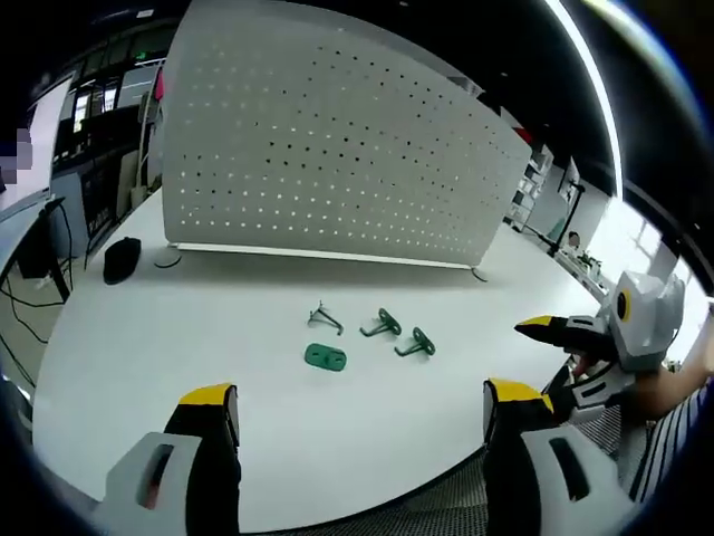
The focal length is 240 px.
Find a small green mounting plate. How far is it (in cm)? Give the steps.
Pixel: (320, 356)
Edges: (306, 352), (345, 362)
Apparent size = sqrt((345 - 306)^2 + (362 - 352)^2) = 40 px
Actual size: about 4.3 cm
Depth = focal length * actual size / apparent size = 240 * 4.3 / 40 = 25.8 cm
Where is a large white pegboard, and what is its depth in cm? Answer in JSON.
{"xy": [314, 139], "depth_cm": 28.9}
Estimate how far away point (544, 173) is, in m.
3.26
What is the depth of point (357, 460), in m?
0.16
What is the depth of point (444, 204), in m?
0.43
